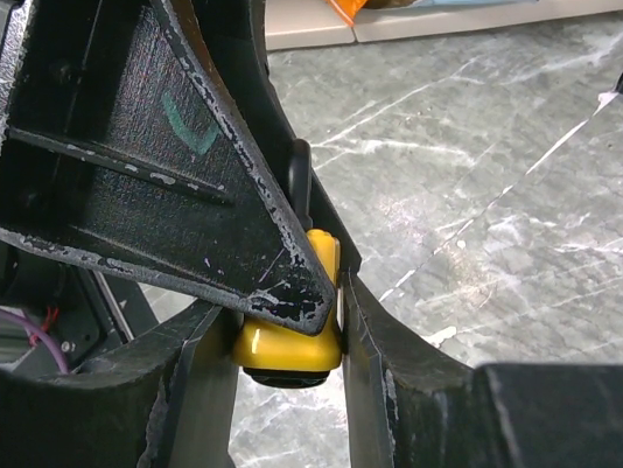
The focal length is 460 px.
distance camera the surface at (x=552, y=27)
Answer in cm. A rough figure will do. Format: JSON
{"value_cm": 39}

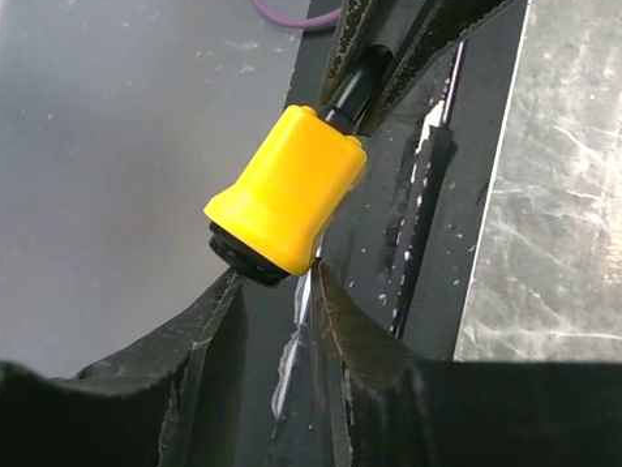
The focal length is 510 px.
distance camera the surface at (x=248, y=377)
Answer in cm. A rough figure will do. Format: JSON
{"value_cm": 36}

